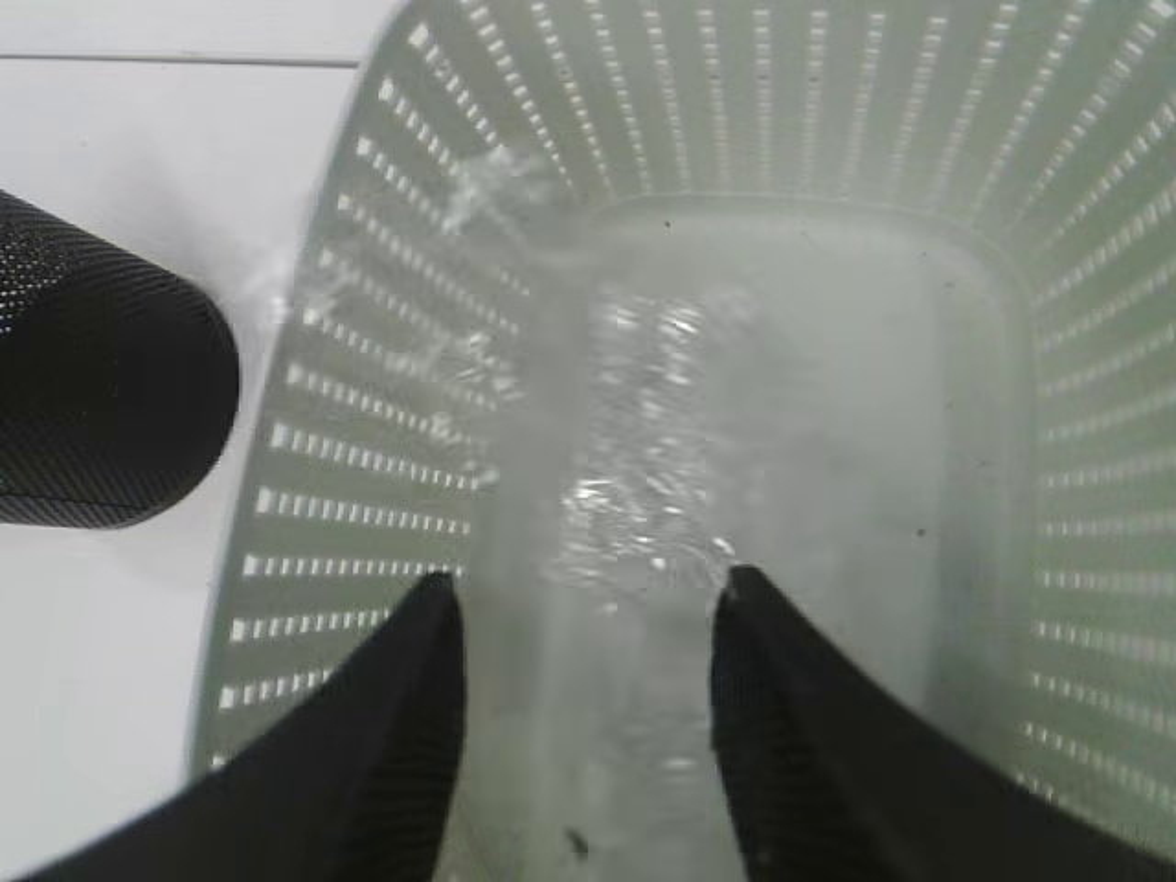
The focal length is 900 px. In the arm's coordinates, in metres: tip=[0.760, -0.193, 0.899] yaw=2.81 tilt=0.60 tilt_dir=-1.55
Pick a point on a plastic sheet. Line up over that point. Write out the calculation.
Plastic sheet: pixel (633, 476)
Spot straight below the gripper: (673, 563)
Error right in the picture ≈ -0.010 m
Error up in the picture ≈ 0.022 m
Picture right, in the arm's axes = (cos(yaw), sin(yaw)) = (cos(2.81), sin(2.81)) = (-0.946, 0.326)
Picture up, in the arm's axes = (-sin(yaw), cos(yaw)) = (-0.326, -0.946)
Move = error right · picture right + error up · picture up = -0.010 · (-0.946, 0.326) + 0.022 · (-0.326, -0.946) = (0.002, -0.024) m
Target = tip + move = (0.760, -0.193) + (0.002, -0.024) = (0.762, -0.217) m
Length of the move = √(0.002² + (-0.024)²) = 0.024 m
Lined up already (within 0.02 m)? 0.024 ≥ 0.02, so no
